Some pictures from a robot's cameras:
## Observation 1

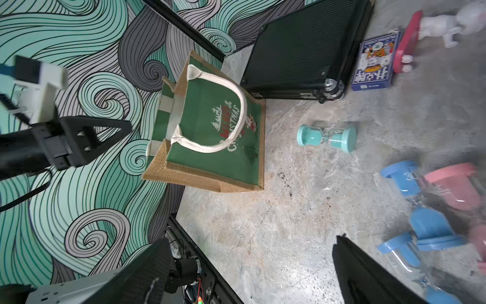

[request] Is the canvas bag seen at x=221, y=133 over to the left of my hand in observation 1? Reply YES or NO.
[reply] YES.
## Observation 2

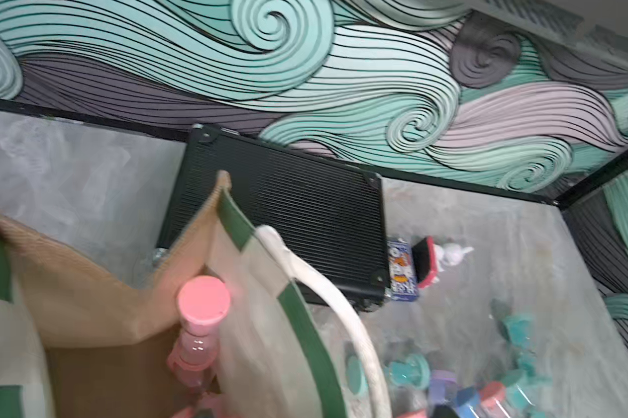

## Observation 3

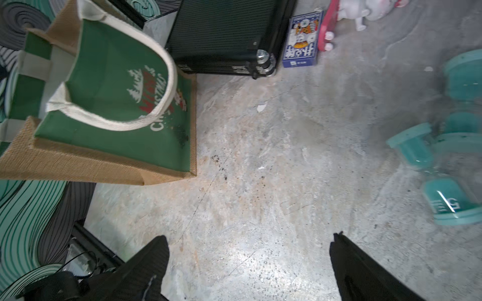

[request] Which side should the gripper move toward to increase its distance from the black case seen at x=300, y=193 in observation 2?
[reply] right
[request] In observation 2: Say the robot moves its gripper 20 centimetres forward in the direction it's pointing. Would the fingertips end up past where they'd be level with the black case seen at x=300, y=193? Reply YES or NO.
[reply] NO.
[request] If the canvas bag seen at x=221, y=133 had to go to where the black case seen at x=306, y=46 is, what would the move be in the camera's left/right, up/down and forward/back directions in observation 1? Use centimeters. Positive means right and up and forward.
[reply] (18.6, 18.0, 0.9)
